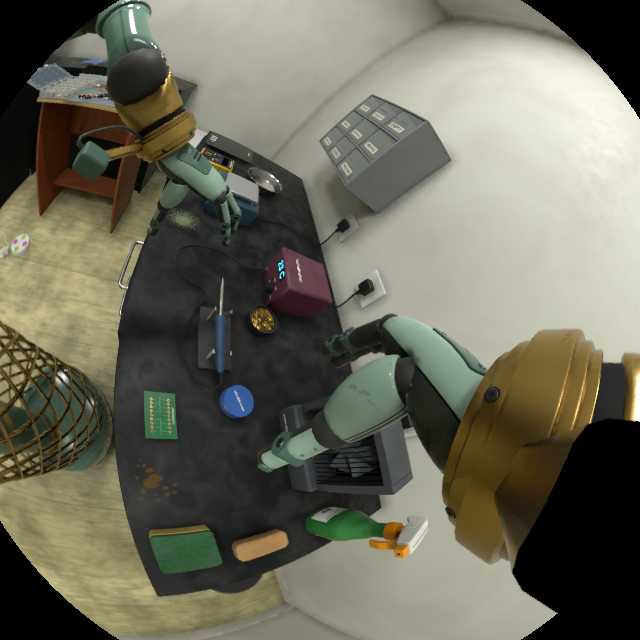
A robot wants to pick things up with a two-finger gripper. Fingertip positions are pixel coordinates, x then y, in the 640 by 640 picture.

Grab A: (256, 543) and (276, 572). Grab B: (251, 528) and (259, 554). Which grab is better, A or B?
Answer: B

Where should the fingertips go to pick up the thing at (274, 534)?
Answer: [[251, 522], [269, 555]]

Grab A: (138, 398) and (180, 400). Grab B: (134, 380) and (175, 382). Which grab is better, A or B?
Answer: A

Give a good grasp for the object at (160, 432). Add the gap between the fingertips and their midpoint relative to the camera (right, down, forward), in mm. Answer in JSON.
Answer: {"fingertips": [[134, 411], [186, 417]], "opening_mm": 84, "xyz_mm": [-236, 141, 258]}

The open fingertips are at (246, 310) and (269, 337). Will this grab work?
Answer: Yes

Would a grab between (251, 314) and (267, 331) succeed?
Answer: No

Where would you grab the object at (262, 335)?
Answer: [[246, 307], [272, 337]]

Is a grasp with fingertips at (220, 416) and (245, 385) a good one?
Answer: Yes

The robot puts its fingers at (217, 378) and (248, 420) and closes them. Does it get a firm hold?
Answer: No

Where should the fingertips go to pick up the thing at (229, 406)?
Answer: [[227, 382], [243, 422]]

